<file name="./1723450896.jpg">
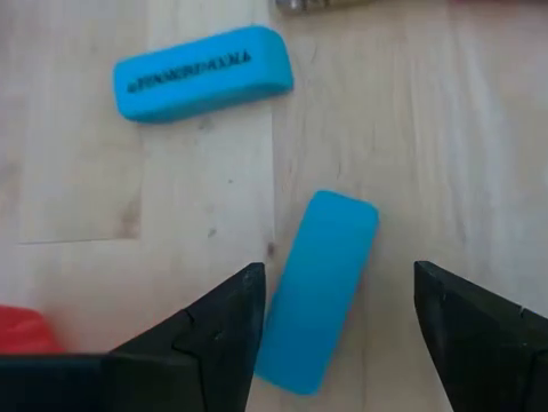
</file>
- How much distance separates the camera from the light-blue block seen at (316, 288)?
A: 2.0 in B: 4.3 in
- B
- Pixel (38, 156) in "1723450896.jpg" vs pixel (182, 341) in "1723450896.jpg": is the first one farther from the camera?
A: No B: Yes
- B
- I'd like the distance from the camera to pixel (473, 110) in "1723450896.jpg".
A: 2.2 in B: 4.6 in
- B
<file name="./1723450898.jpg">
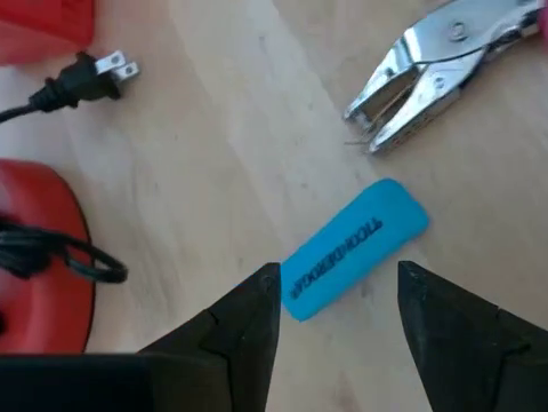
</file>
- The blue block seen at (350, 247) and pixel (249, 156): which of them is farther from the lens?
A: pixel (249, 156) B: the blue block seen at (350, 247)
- A
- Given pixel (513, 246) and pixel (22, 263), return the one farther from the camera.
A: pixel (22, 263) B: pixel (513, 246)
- A
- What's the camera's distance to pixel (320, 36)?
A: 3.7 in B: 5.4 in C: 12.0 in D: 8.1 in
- B
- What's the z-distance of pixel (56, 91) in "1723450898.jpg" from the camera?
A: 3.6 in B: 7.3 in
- B
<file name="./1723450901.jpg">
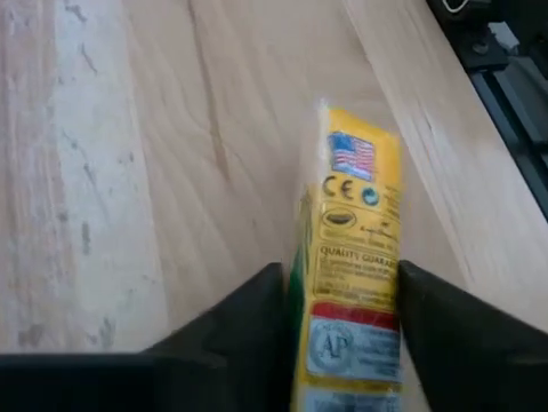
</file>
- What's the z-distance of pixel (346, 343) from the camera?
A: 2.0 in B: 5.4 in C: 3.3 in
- C
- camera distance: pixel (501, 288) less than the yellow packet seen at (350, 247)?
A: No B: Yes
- A
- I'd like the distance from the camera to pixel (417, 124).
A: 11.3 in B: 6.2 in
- B
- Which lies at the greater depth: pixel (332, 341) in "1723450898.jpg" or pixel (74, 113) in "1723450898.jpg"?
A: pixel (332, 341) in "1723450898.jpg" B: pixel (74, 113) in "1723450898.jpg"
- B
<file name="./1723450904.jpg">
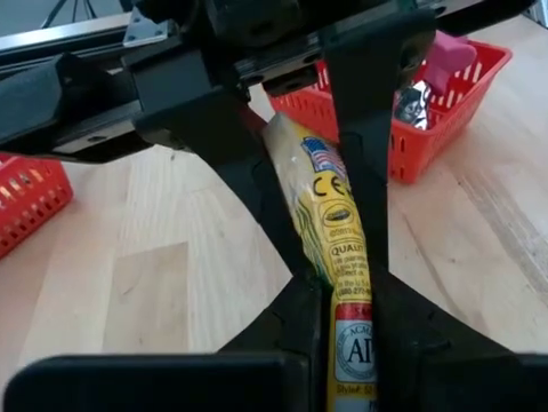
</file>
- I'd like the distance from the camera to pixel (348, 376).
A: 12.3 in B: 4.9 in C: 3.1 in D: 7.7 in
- C
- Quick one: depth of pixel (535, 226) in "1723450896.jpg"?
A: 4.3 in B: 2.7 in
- A
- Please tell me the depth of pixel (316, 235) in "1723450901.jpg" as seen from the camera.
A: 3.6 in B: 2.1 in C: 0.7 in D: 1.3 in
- A
